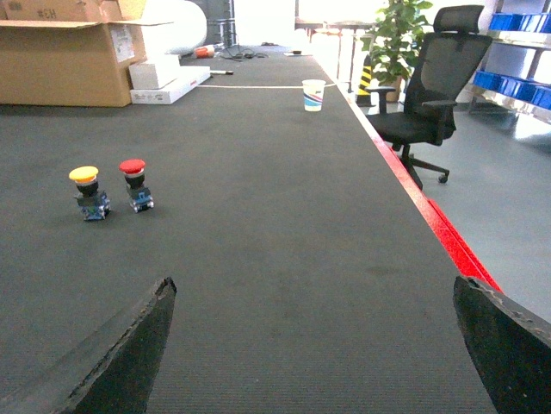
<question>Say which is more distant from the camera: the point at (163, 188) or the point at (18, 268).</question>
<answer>point at (163, 188)</answer>
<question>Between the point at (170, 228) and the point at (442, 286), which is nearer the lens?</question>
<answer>point at (442, 286)</answer>
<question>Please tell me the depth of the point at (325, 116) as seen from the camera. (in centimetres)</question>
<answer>107.4</answer>
